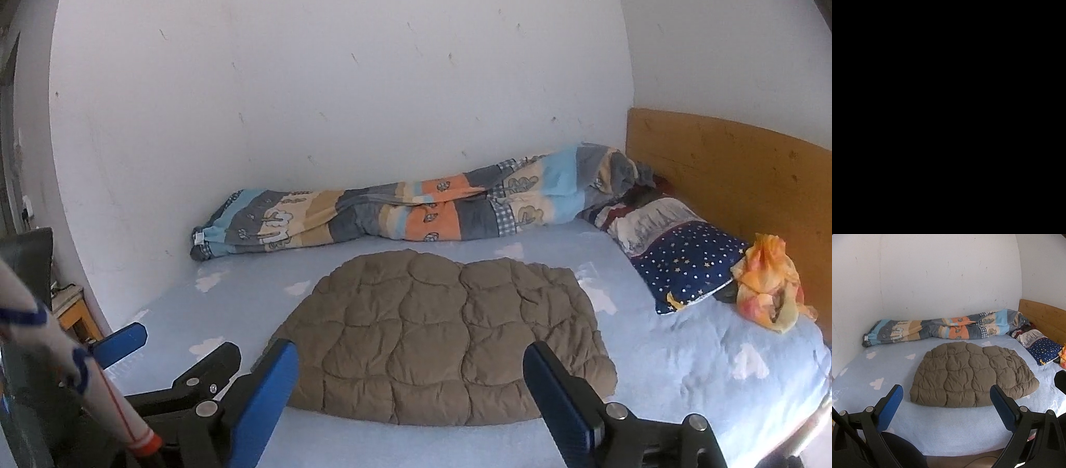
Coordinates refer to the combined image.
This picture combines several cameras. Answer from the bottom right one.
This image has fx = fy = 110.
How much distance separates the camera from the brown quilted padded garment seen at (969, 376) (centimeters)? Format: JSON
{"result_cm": 40}

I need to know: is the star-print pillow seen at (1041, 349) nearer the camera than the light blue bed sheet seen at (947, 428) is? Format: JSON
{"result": false}

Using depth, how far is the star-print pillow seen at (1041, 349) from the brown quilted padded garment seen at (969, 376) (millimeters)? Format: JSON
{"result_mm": 699}

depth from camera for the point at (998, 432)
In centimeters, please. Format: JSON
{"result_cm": 28}

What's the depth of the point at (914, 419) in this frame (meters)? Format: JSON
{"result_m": 0.34}

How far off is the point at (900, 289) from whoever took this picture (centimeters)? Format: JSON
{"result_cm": 119}

